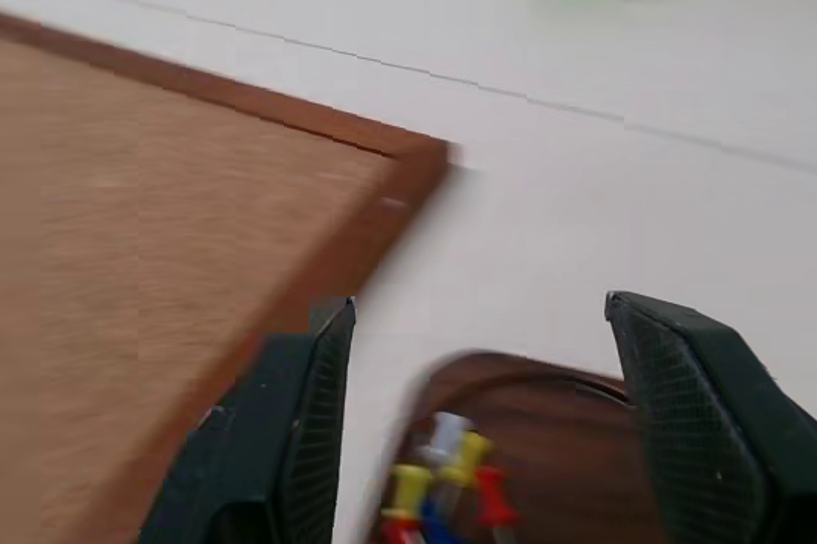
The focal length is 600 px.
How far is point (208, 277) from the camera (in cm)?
20.0
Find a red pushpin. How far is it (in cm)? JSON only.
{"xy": [498, 517], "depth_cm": 14.9}
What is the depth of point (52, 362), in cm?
17.8
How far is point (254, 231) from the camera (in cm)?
21.5
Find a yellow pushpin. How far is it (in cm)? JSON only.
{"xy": [415, 479], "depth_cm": 15.5}
